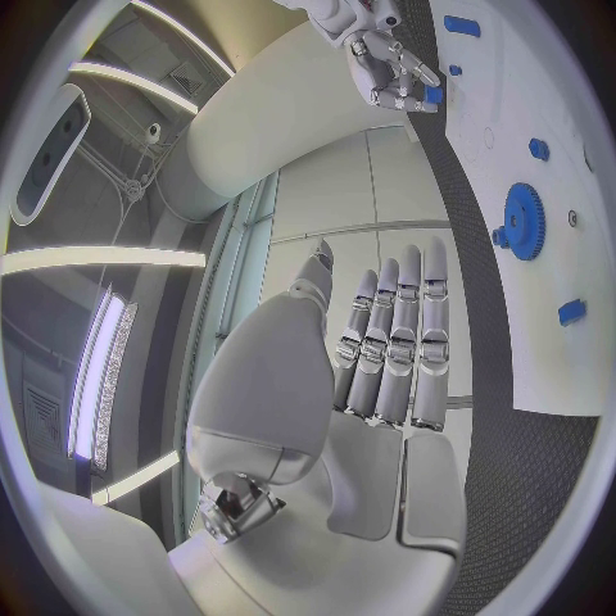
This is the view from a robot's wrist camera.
### what is the distance from camera to pixel (x=324, y=214) minus the distance to pixel (x=389, y=223)
0.8 feet

### Camera-to-pixel (x=213, y=198) range?
4.9 feet

### What is the depth value of pixel (x=247, y=248)?
6.9 feet

### Which one is closer to the lens, pixel (x=221, y=137) or pixel (x=226, y=235), in this image?
pixel (x=221, y=137)

